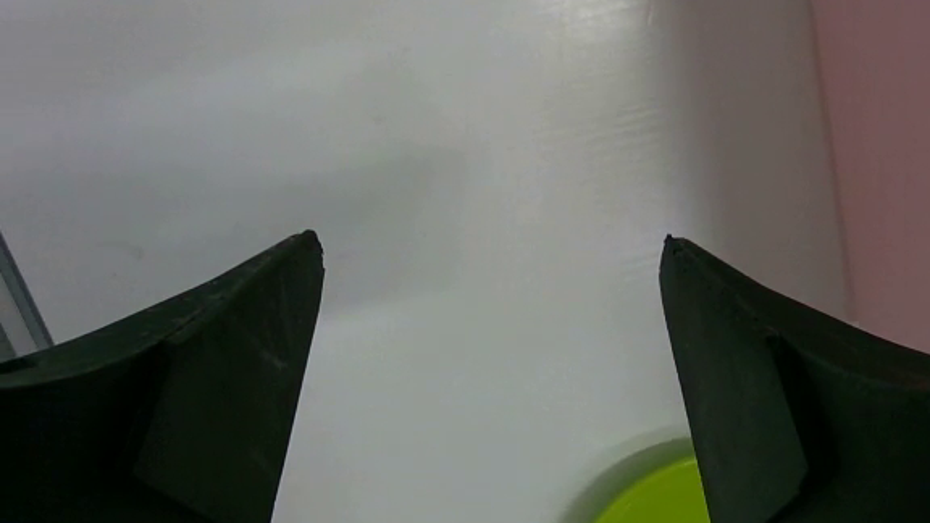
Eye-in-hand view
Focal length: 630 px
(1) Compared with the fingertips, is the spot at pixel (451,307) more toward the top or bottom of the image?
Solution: Bottom.
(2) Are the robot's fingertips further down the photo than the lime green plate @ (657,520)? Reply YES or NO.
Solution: NO.
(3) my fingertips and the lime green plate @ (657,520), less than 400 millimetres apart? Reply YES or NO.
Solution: YES.
